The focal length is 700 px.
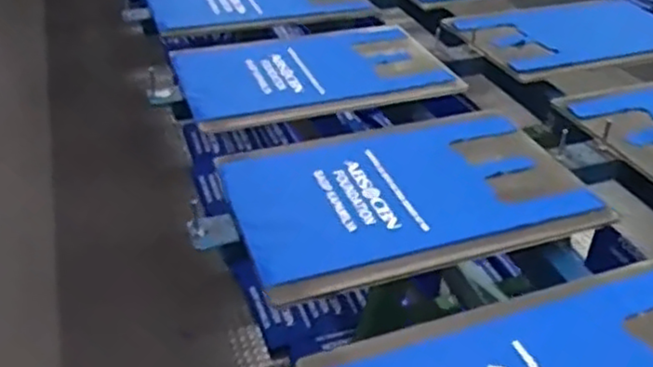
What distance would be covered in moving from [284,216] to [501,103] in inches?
55.68

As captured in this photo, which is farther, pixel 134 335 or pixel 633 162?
pixel 134 335

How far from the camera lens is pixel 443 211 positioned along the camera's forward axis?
1.163 m

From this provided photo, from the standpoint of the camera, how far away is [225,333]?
202.0 cm

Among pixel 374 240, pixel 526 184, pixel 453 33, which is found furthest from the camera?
pixel 453 33

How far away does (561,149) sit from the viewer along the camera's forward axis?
134.0 centimetres

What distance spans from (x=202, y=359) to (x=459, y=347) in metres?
1.210

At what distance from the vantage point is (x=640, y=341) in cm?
92.1

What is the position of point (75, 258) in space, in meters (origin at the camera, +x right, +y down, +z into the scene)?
(-0.739, 0.221, 2.112)

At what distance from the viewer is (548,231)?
3.818 feet

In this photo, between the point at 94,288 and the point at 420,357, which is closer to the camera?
the point at 420,357

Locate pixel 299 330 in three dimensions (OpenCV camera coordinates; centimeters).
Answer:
(-7.6, 41.3, 200.5)

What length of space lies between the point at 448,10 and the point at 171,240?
107.0cm

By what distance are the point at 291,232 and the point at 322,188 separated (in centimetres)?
13.7

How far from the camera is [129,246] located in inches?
84.66

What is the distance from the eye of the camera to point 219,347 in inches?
78.40

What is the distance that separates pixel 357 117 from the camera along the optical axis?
4.982ft

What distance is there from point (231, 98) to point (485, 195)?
607 mm

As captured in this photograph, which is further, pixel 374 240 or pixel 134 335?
pixel 134 335

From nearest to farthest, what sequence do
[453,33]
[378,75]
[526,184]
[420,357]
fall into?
[420,357] < [526,184] < [378,75] < [453,33]

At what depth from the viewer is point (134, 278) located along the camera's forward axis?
2.104m

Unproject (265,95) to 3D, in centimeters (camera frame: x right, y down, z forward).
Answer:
(-13.3, -19.3, 152.6)

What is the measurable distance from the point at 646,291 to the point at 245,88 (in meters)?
0.912
